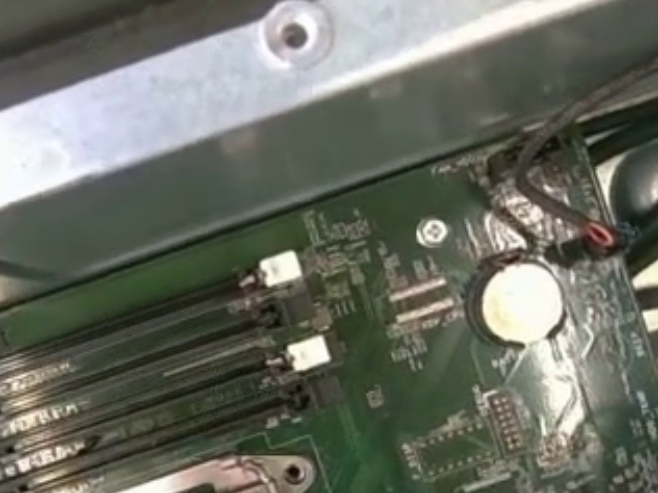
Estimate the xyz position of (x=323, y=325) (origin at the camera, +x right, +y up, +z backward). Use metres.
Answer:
(-0.002, -0.020, -0.208)

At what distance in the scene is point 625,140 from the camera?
0.24 m

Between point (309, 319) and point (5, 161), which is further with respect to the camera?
point (309, 319)

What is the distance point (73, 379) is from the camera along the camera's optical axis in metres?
0.20

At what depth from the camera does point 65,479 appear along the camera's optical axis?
20.0cm

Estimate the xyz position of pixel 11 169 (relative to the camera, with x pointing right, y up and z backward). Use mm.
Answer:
(-23, 6, -59)

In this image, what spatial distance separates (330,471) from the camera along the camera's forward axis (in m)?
0.21

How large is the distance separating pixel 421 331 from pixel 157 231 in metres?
0.07

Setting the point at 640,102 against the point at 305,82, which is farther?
the point at 640,102

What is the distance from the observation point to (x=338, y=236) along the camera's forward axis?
0.21m

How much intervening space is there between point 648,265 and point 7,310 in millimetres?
169

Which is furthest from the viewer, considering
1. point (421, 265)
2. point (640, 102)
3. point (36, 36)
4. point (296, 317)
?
point (640, 102)

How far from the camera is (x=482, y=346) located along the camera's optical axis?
8.44 inches

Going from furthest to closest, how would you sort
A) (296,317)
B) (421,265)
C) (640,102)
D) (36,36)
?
(640,102) → (421,265) → (296,317) → (36,36)

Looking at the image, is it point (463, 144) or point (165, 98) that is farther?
point (463, 144)

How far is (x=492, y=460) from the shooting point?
21.2 centimetres

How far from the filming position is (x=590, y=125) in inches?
9.29

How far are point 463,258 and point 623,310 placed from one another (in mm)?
44

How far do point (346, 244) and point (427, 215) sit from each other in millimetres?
22

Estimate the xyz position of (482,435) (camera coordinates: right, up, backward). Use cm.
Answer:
(3.9, -4.9, -21.2)

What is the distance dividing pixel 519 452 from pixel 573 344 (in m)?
0.03

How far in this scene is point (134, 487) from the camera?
20.1 cm

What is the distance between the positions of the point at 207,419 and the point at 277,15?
157 mm
